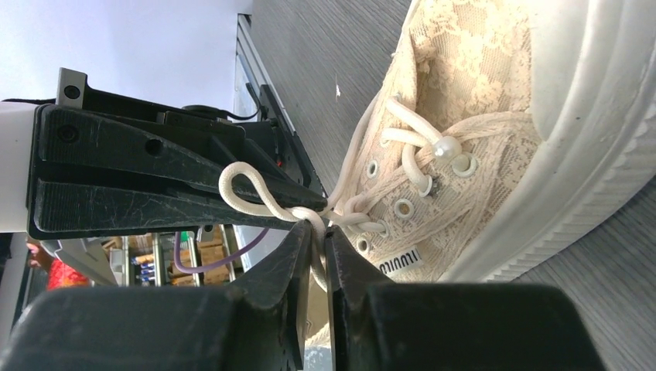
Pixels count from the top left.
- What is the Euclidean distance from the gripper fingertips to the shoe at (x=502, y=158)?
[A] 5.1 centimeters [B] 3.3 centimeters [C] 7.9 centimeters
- [C] 7.9 centimeters
